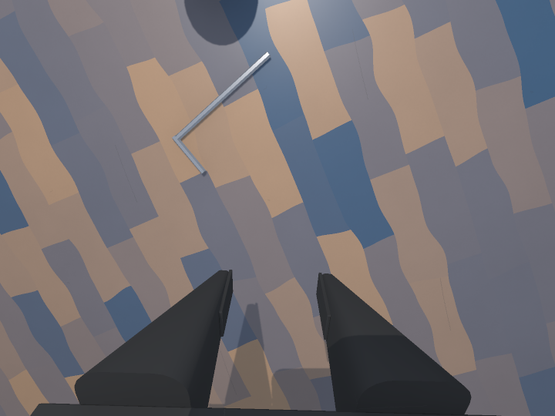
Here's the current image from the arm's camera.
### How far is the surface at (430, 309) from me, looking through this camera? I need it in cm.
From the lens, the surface at (430, 309) is about 18.2 centimeters away.

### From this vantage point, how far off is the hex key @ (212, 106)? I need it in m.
The distance from the camera to the hex key @ (212, 106) is 0.165 meters.

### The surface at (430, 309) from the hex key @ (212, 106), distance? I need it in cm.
The 3D distance between the surface at (430, 309) and the hex key @ (212, 106) comes to 18.2 centimeters.

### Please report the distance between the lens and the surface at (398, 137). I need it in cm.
The depth of the surface at (398, 137) is 16.3 centimeters.

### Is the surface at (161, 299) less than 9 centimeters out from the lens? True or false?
False.

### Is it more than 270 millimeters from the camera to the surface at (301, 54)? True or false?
False.

